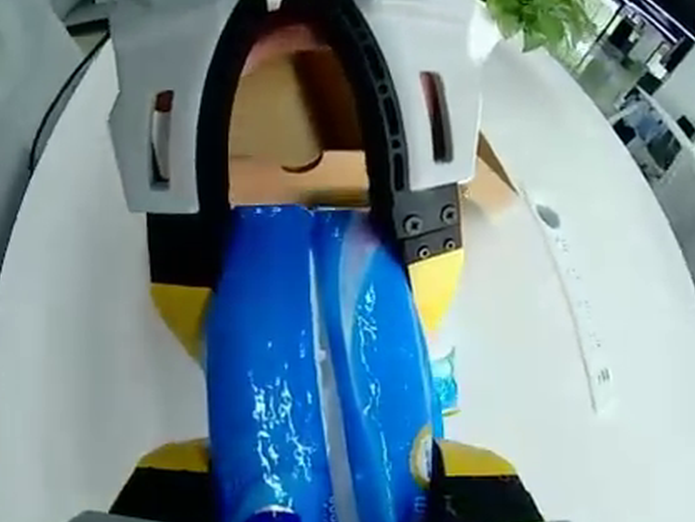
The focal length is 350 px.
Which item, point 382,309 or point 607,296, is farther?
point 607,296

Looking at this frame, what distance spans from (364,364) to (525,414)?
26.0 centimetres

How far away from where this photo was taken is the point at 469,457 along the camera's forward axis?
0.084 m

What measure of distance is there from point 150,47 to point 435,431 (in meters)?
0.124

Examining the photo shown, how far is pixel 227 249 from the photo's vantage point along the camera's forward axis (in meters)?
0.098

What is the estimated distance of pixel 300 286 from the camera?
0.094 metres

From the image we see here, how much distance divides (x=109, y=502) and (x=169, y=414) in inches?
3.16

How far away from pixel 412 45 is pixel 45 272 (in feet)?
0.957

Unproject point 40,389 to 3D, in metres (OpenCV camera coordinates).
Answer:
(-0.214, 0.088, 0.164)

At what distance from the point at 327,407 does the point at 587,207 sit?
555 millimetres

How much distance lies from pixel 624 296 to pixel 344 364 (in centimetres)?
50.9

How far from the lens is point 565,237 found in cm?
39.8

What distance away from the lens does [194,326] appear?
0.330ft

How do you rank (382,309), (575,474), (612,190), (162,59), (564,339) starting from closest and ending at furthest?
(162,59) → (382,309) → (575,474) → (564,339) → (612,190)

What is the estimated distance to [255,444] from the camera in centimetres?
7.2

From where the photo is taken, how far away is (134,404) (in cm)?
18.6

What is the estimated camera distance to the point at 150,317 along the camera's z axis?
21.8 centimetres

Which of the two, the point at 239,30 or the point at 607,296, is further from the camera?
the point at 607,296

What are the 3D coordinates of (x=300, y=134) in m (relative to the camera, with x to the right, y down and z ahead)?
(-0.046, -0.129, 0.339)

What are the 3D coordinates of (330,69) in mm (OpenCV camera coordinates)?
(-15, -208, 341)

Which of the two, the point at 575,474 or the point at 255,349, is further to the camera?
the point at 575,474

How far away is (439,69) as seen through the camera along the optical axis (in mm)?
80

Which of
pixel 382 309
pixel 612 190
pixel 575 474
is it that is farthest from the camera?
pixel 612 190
